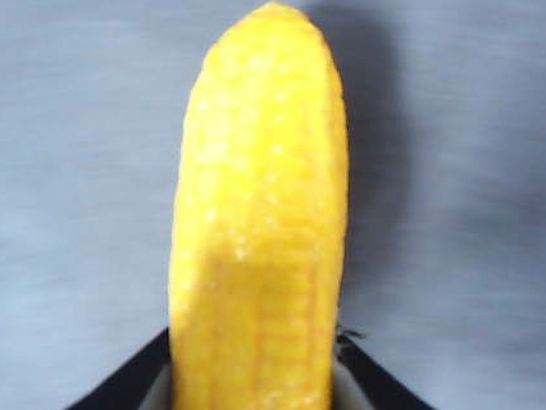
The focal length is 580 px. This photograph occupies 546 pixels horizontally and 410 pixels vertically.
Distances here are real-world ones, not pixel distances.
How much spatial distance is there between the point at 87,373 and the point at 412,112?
90mm

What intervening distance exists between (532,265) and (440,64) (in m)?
0.050

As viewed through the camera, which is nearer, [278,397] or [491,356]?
[278,397]

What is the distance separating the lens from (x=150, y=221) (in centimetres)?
15.1

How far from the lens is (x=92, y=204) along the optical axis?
154 millimetres

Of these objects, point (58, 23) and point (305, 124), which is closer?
point (305, 124)

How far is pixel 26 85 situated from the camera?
0.155 meters

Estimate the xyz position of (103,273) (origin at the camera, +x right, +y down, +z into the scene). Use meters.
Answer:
(-0.046, 0.019, 0.155)

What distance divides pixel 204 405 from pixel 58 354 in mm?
75

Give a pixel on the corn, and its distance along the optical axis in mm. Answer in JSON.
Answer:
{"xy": [262, 246], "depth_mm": 105}

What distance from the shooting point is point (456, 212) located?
5.35 inches

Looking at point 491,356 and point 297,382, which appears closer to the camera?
point 297,382

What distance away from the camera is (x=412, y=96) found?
0.445ft

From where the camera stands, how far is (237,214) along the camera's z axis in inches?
4.15

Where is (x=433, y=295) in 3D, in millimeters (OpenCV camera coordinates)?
(38, 22, 138)

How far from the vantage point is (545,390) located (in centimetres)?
13.5

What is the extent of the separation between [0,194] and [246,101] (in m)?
0.089

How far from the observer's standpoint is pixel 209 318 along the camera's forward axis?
0.344 feet
